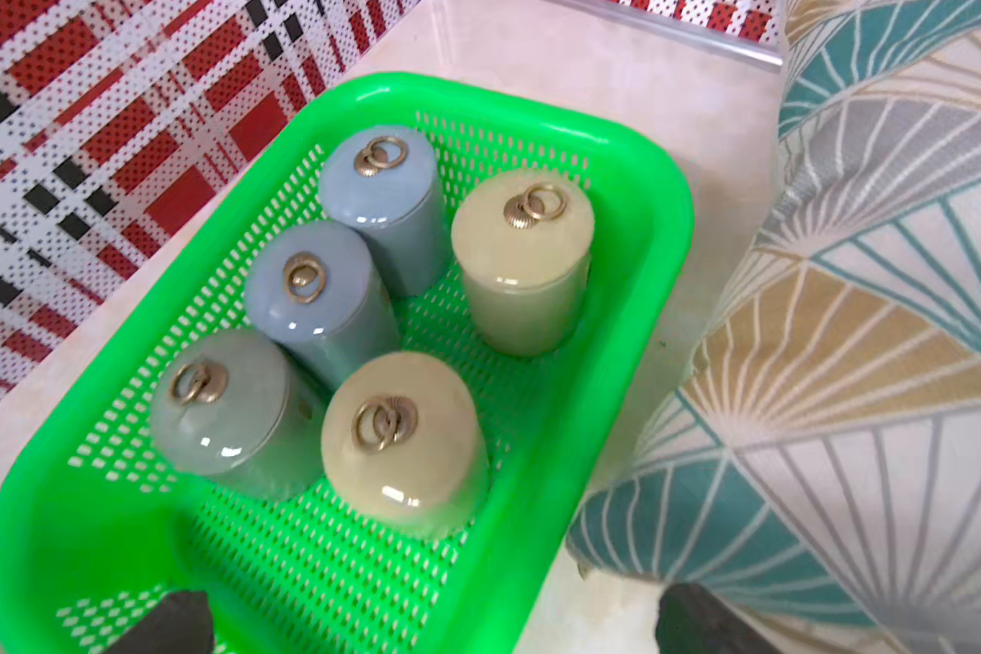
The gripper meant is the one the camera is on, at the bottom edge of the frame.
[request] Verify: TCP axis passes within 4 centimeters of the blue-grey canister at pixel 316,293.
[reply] no
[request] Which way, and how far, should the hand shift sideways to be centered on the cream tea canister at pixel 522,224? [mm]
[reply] Approximately 51 millimeters to the right.
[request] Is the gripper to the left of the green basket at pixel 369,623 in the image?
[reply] no
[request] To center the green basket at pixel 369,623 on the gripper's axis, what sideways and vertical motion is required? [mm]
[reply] You'd move 35 millimeters to the left and 173 millimeters down.
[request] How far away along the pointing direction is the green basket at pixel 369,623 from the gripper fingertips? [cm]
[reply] Estimated 12.5 centimeters.
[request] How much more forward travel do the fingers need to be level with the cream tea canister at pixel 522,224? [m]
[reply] 0.201 meters ahead.
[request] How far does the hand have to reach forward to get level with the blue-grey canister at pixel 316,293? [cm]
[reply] 19.6 centimeters ahead.
